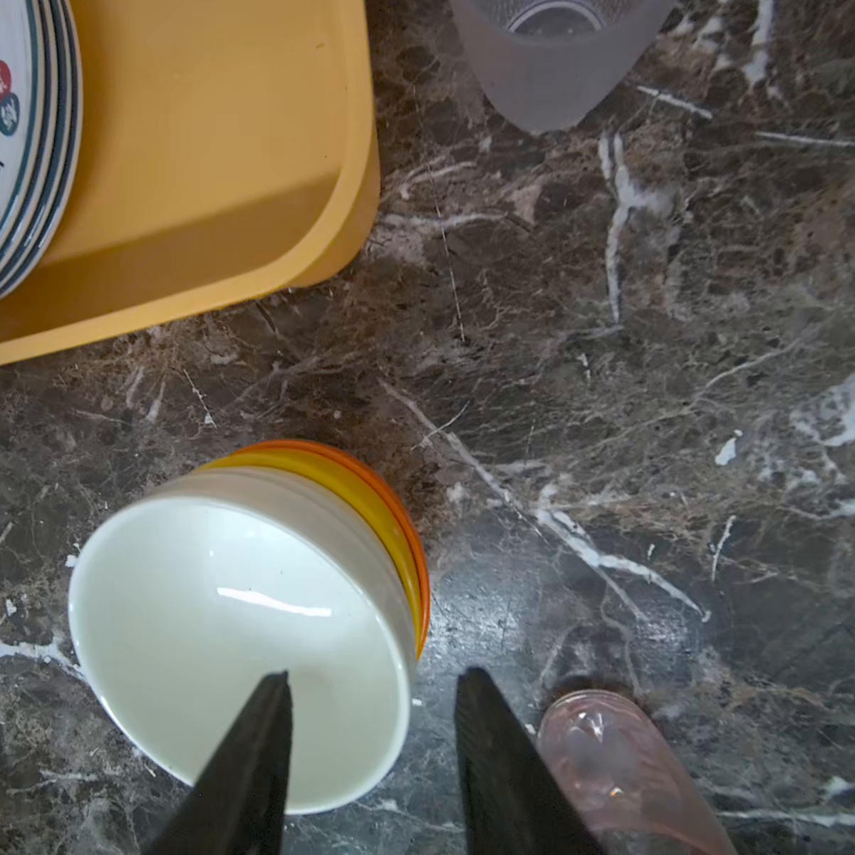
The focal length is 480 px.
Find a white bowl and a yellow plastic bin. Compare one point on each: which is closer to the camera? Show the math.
White bowl: pixel (216, 625), depth ≈ 17.2 cm
Yellow plastic bin: pixel (226, 194), depth ≈ 23.9 cm
Compare the depths: 17.2 < 23.9
Closer to the camera: white bowl
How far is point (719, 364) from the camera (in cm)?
19.6
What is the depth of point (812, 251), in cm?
18.4
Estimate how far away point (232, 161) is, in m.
0.236
